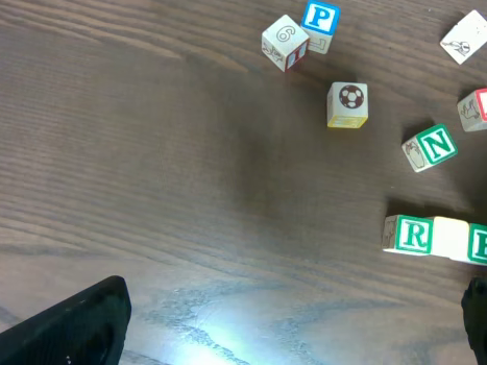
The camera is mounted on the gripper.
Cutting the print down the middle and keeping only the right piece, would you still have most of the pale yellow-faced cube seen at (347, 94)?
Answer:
Yes
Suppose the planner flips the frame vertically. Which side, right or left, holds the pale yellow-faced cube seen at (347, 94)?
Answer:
Right
